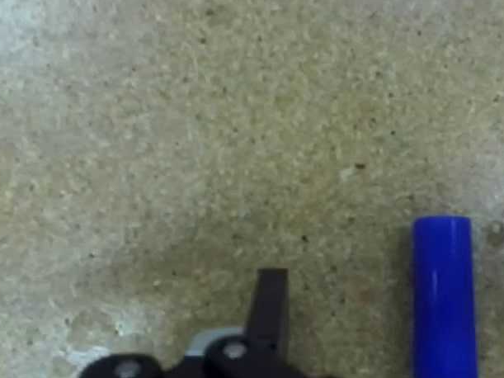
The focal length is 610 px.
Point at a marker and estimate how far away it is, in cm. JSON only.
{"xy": [444, 301], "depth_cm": 16.9}
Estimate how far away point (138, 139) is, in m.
0.169
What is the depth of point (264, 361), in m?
0.112
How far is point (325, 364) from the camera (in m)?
0.169
